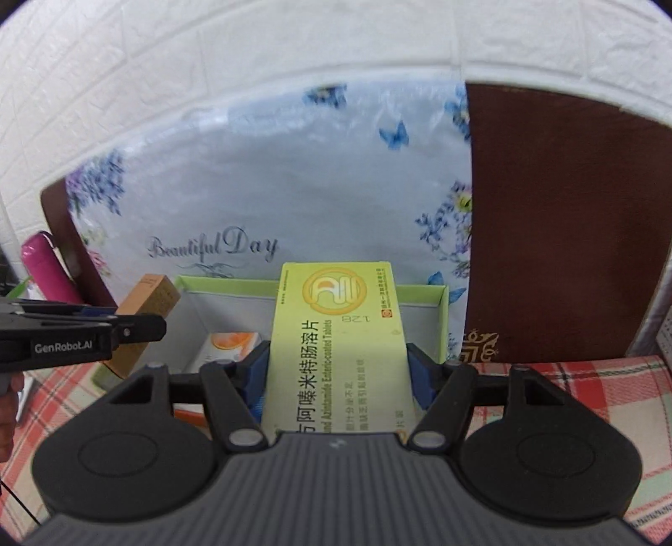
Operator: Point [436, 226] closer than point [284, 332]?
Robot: No.
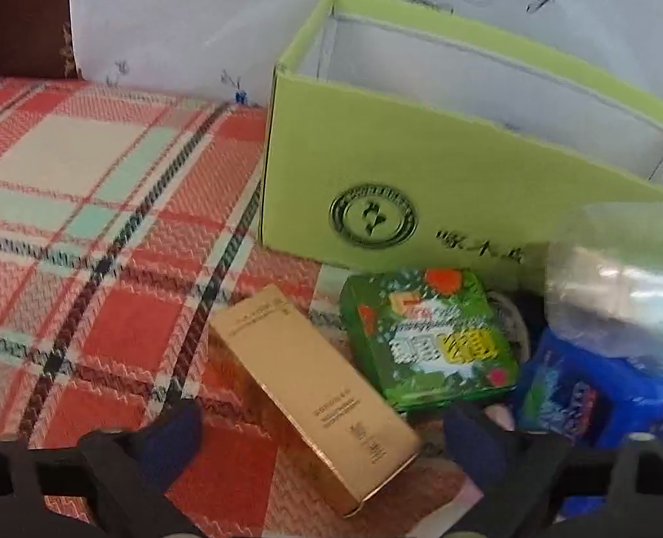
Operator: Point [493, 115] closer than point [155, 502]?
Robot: No.
